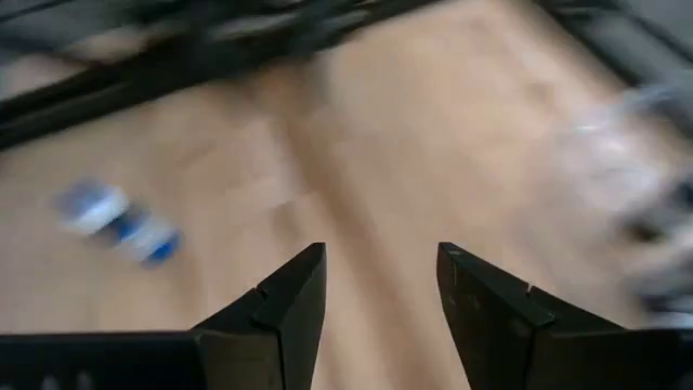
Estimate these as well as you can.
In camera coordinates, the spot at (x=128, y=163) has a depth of 15.9 inches.
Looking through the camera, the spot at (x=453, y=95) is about 16.1 inches away.
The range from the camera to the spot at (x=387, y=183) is 14.2 inches.
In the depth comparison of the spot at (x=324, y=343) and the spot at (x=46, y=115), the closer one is the spot at (x=324, y=343).
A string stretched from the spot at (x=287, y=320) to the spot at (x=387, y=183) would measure 11.9 inches.
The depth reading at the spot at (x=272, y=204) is 14.2 inches.
